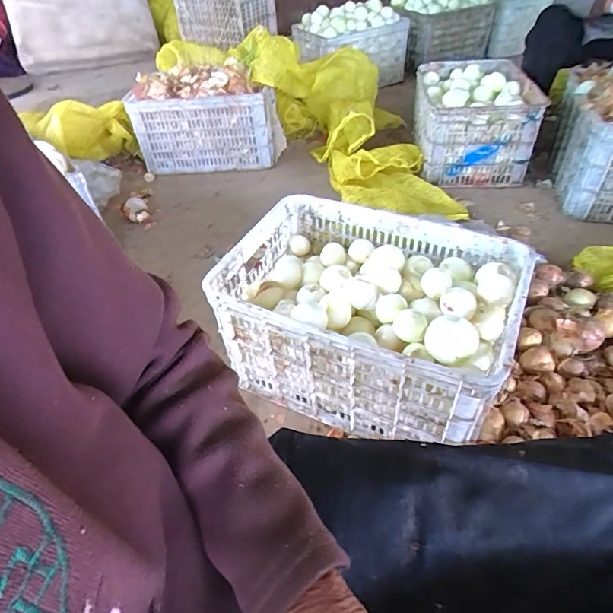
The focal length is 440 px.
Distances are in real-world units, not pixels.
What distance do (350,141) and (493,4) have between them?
904 mm

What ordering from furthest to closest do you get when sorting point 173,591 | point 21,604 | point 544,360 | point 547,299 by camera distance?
point 547,299 → point 544,360 → point 173,591 → point 21,604

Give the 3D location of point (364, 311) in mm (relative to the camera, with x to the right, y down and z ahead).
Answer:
(107, 9, 802)

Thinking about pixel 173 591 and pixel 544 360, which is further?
pixel 544 360

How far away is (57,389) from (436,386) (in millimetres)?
571

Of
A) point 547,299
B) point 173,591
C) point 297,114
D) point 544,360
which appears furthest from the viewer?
point 297,114

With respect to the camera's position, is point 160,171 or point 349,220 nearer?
point 349,220

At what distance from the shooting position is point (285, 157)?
5.471ft

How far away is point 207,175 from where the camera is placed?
169.6 cm

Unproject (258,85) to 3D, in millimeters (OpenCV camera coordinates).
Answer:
(-177, -808, 1593)

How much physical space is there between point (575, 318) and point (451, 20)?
1.60m

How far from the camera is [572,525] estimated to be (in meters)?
0.30

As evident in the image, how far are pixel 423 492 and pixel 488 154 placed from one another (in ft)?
4.12

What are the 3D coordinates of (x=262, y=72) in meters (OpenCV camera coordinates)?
(-0.158, -0.846, 1.575)

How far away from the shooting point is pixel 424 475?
1.093 feet

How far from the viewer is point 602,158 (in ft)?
3.68

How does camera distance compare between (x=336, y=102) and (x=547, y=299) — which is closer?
(x=547, y=299)

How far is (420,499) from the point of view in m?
0.32

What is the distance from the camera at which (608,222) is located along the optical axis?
4.050 feet

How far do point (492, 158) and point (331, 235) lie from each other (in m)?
0.67

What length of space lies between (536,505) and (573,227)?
1.12 metres

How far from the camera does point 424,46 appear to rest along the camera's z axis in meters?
2.08

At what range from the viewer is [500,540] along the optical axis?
305 mm
